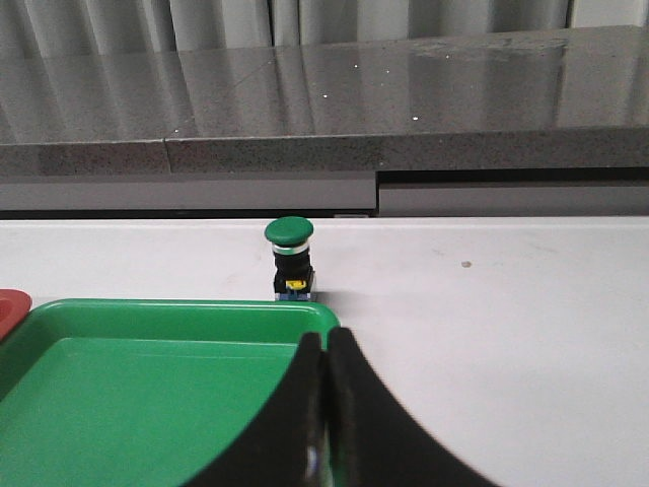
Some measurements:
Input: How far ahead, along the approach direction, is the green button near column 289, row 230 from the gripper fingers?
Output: About 26.3 centimetres.
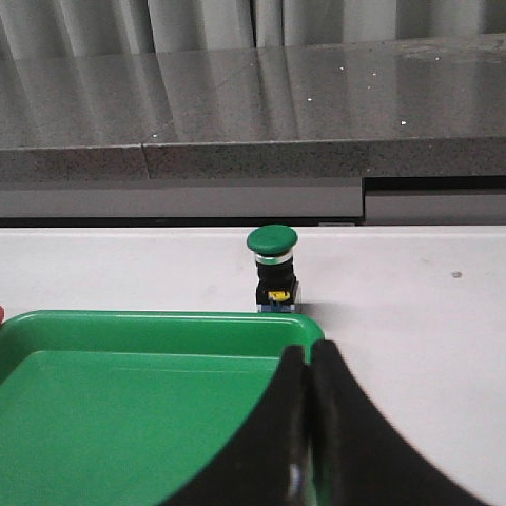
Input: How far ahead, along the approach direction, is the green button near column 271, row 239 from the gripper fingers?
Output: About 26.2 centimetres.
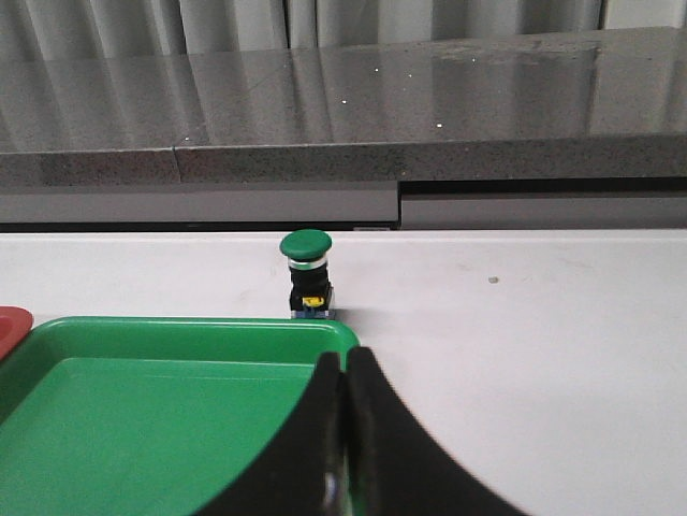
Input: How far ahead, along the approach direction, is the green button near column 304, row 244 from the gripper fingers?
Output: About 26.3 centimetres.
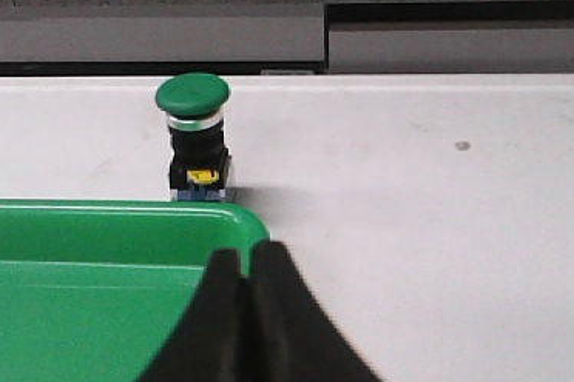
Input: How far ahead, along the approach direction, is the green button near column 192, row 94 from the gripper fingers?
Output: About 26.1 centimetres.
